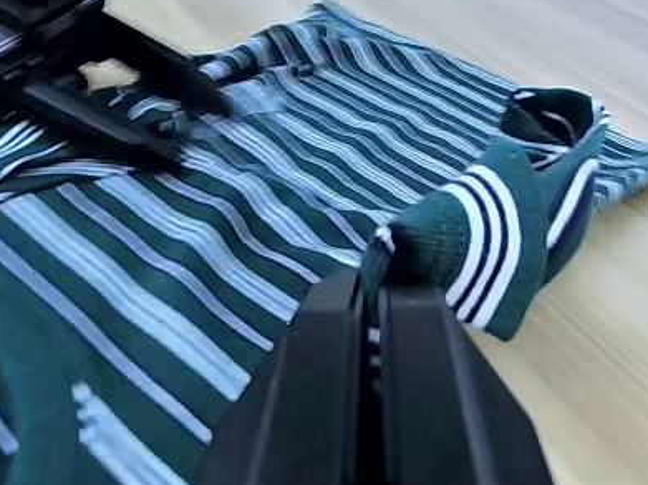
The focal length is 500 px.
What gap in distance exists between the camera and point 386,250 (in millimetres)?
94

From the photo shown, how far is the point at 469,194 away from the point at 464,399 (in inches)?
2.20

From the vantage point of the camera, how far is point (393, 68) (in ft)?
1.057

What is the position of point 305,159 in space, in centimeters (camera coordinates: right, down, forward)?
(-0.9, -4.1, 24.9)

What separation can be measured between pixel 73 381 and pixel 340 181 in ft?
0.429

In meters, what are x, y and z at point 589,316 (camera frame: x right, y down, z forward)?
(0.111, 0.032, 0.201)

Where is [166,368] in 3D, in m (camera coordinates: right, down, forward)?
(-0.049, 0.040, 0.172)

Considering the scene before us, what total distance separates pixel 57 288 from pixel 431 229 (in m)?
0.145

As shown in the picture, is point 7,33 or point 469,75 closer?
point 7,33

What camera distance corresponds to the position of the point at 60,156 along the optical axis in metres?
0.231

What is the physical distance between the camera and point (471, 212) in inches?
4.10

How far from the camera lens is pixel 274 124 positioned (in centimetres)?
26.9

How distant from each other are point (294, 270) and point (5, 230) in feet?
0.351

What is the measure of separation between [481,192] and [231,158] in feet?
0.522

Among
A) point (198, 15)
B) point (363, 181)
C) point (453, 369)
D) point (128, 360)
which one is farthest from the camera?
point (198, 15)

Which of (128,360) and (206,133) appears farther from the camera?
(206,133)

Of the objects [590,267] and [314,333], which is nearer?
[314,333]

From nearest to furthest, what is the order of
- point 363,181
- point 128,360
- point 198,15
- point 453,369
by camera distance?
1. point 453,369
2. point 128,360
3. point 363,181
4. point 198,15

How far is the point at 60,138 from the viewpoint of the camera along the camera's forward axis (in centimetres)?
23.8

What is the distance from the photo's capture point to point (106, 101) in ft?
0.862

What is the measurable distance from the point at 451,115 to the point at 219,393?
0.204 metres

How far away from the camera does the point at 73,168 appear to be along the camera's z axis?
0.747ft

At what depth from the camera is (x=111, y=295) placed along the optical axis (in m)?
0.187
